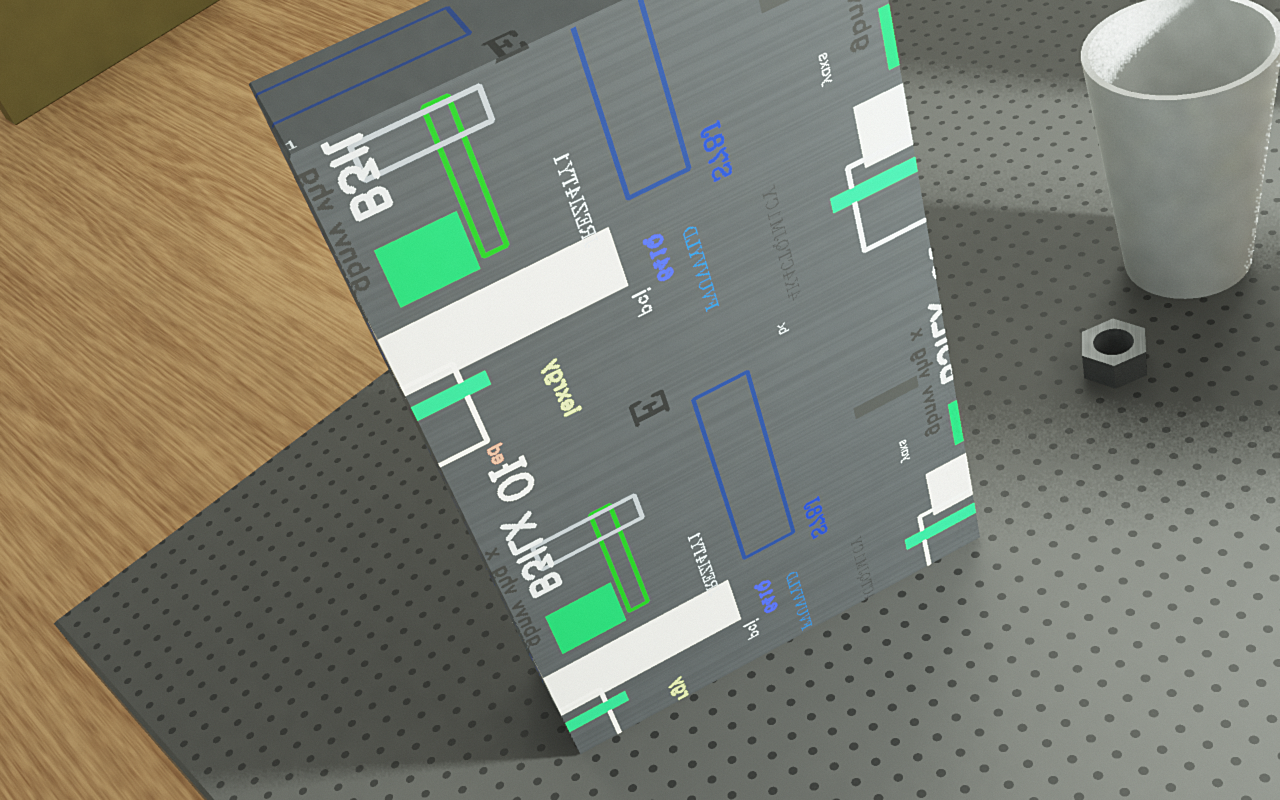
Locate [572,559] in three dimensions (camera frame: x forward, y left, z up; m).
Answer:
(0.542, 0.023, -0.055)

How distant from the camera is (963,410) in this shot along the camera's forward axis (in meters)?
0.680

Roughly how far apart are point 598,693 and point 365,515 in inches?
7.50

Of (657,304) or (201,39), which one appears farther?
(201,39)

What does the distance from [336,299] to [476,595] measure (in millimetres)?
1757

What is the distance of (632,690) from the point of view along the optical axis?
592 millimetres

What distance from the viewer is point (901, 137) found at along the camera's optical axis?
19.65 inches

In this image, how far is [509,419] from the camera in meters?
0.497

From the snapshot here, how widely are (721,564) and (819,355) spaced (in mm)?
89

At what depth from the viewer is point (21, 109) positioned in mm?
3078

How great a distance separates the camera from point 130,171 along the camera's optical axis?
9.288ft

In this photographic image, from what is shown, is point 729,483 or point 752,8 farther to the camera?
point 729,483

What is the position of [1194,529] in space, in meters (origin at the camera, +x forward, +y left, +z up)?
(0.604, -0.211, -0.049)

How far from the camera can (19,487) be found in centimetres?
223.7

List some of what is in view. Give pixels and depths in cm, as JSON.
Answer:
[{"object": "nut", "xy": [1111, 342], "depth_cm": 67.9}]

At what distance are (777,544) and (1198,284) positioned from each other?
0.243m

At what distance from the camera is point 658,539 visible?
554 millimetres

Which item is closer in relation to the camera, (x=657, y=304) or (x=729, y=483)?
(x=657, y=304)
